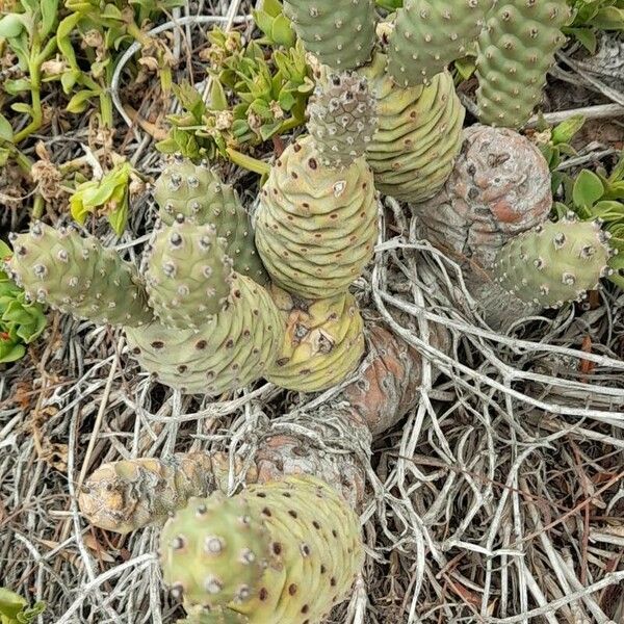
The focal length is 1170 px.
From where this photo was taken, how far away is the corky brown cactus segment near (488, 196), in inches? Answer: Roughly 15.8 inches.
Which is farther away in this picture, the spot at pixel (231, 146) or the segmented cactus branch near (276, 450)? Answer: The spot at pixel (231, 146).
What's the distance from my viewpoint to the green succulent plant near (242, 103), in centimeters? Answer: Close to 47.1 centimeters.
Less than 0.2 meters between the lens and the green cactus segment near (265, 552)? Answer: No.
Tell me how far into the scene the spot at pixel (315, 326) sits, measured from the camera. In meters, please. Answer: About 0.386 meters from the camera.
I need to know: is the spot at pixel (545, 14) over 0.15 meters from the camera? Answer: Yes.
